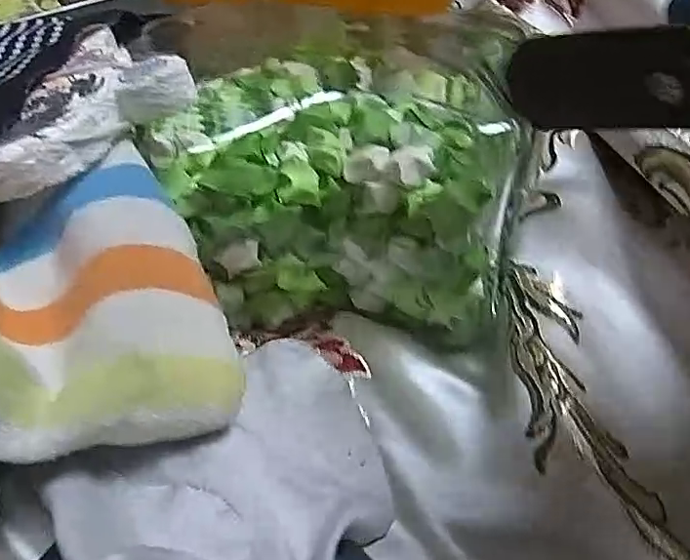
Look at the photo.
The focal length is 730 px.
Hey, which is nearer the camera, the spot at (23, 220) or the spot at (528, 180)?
the spot at (23, 220)
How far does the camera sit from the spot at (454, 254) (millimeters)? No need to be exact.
roughly 205 millimetres
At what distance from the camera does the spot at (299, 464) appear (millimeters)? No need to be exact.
roughly 153 millimetres
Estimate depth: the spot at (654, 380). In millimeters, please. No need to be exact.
roughly 198 millimetres
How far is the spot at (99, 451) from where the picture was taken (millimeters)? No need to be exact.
roughly 149 millimetres
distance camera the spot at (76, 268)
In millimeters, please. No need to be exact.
roughly 158 millimetres
